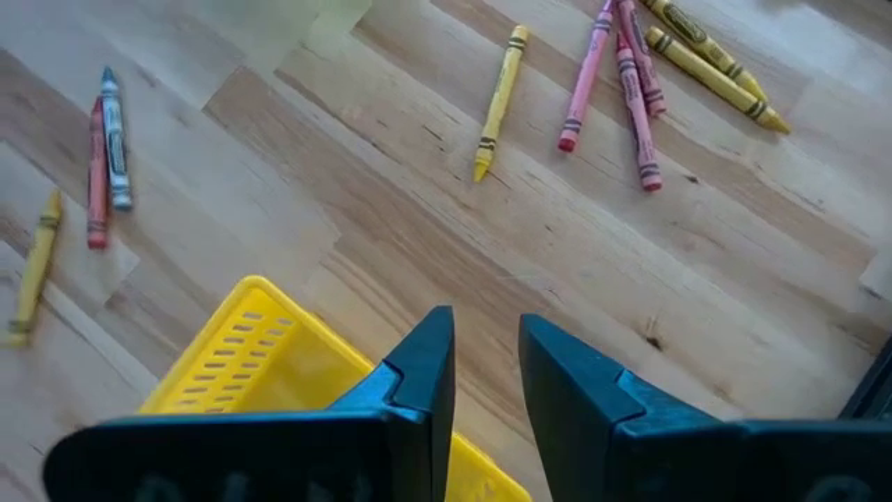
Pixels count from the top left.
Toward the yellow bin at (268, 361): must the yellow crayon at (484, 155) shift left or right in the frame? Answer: left
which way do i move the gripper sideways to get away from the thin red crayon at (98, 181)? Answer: right
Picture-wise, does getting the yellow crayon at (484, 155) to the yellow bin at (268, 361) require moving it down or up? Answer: down
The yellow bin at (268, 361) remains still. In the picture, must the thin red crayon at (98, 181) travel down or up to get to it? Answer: down
